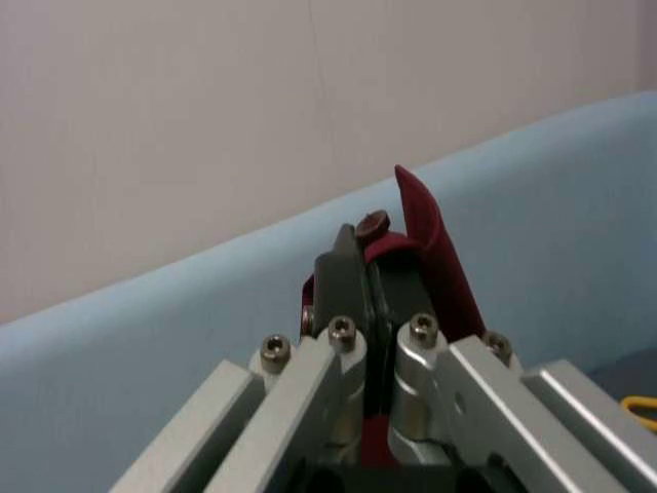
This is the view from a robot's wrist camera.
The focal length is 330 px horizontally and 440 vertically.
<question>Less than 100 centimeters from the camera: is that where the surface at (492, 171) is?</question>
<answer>Yep.</answer>
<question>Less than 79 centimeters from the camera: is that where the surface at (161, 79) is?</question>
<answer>Yep.</answer>
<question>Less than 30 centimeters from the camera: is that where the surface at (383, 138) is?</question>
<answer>Nope.</answer>
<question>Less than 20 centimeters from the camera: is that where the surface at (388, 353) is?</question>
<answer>Yep.</answer>
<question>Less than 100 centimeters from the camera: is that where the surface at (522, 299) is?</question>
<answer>Yep.</answer>
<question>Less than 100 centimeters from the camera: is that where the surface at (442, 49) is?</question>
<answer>Yep.</answer>
